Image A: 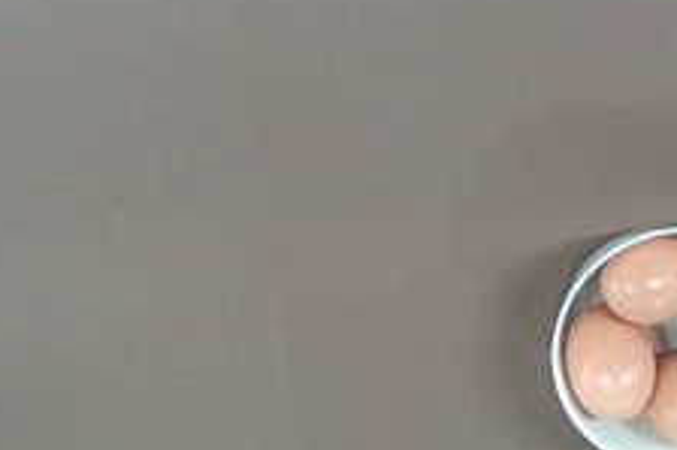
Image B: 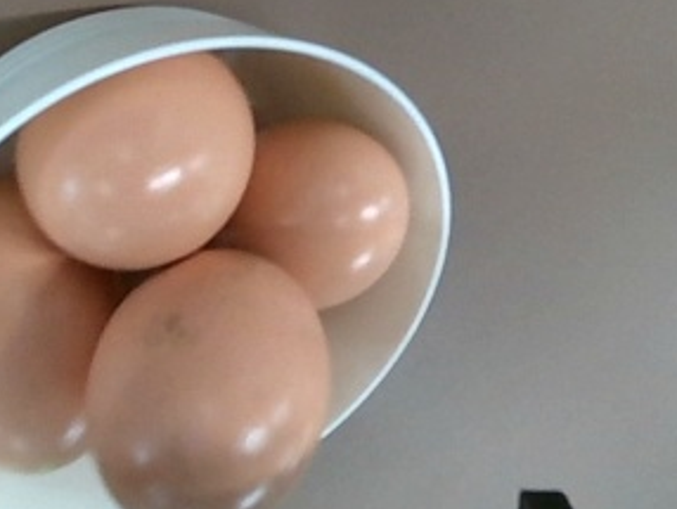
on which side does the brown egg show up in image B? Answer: left
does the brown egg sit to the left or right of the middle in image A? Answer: right
